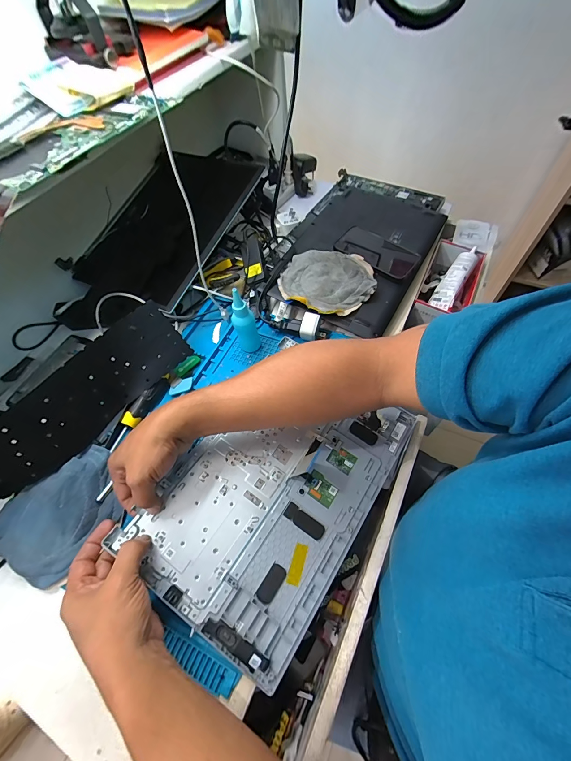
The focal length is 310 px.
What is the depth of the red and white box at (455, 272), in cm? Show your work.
Opposite edges: (466, 247), (438, 312)
Actual span ≈ 13.7 cm
Span in the image = √((466 - 438)² + (312 - 247)²) = 71 px
Distance = focal length · actual span / span in the image = 310 · 13.7 / 71 = 59.8 cm
